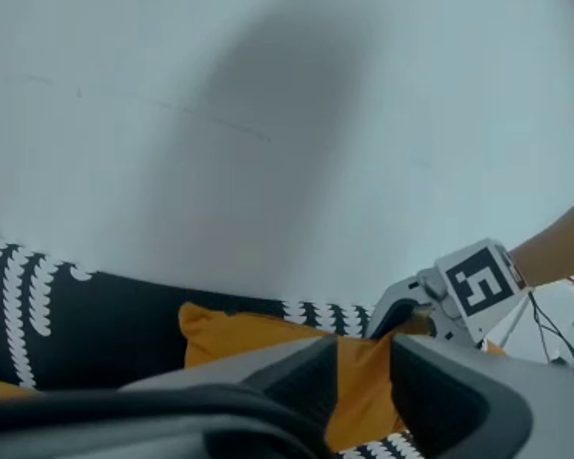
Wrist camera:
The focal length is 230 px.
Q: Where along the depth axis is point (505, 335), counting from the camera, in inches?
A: 32.5 in
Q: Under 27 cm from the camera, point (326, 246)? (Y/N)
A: N
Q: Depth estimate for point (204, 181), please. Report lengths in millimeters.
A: 381 mm
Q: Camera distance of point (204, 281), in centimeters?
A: 43.5 cm
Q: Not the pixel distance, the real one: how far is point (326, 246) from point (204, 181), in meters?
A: 0.250 m
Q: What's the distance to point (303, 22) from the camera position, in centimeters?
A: 31.4 cm
